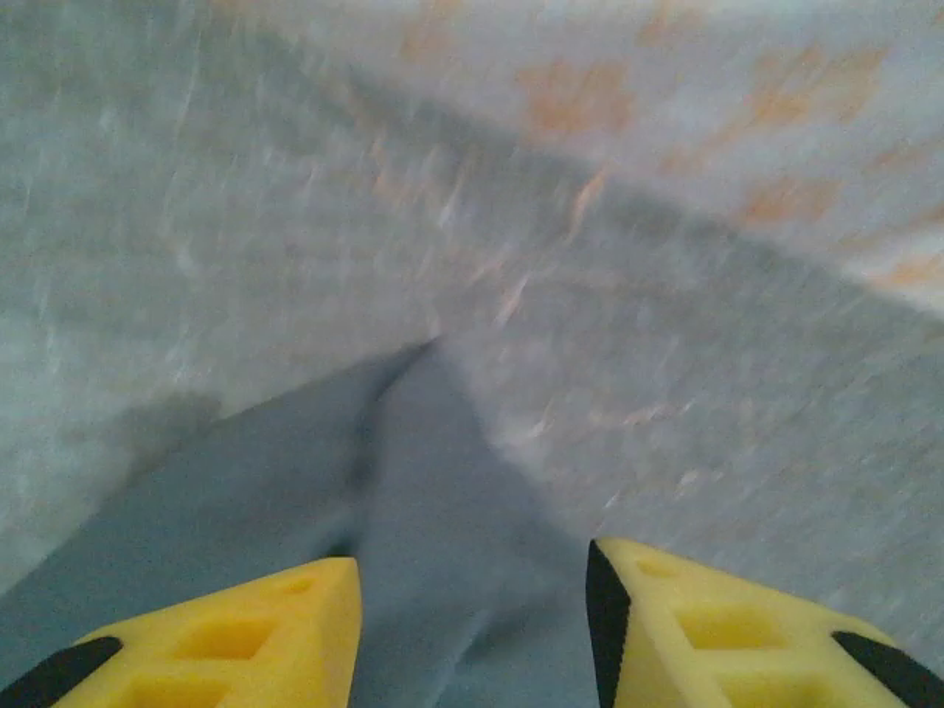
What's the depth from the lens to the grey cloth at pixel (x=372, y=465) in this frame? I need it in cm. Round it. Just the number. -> 23
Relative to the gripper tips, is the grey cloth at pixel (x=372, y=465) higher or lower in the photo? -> higher
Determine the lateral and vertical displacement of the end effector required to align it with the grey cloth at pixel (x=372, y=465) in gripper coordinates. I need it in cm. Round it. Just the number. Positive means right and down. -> -4, 7
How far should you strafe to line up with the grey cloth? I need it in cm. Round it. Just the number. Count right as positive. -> -4
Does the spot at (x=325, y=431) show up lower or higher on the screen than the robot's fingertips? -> higher
